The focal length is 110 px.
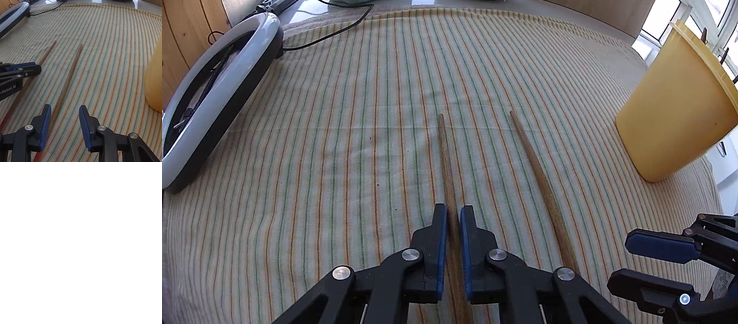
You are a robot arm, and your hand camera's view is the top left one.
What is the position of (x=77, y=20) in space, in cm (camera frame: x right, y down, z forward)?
(-0.3, -16.2, 25.9)

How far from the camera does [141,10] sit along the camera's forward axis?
262 mm

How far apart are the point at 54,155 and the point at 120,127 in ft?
0.322

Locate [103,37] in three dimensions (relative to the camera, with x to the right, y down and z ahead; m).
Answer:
(0.049, -0.091, 0.217)

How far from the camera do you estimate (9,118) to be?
0.500 ft

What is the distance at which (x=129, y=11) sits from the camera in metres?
0.265

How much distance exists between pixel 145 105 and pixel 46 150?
6.33 inches

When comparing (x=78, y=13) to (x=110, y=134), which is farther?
(x=78, y=13)

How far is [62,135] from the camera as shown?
0.137m

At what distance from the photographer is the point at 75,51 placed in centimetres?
20.6

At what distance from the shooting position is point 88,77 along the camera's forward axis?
0.177m

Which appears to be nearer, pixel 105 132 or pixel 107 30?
pixel 105 132

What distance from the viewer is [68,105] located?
157 mm

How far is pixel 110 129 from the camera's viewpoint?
13.5 cm

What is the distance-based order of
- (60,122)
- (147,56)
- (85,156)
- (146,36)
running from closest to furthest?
(85,156), (60,122), (147,56), (146,36)

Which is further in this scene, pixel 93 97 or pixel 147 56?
pixel 147 56

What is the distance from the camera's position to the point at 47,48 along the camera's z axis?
216 millimetres

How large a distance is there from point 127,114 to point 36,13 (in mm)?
401

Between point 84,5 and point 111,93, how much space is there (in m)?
0.297

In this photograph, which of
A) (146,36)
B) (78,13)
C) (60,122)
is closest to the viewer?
(60,122)

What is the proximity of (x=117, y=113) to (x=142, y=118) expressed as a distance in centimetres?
4.3

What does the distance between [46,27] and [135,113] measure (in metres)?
0.285

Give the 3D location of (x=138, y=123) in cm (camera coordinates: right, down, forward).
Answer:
(8.6, 6.0, 13.4)
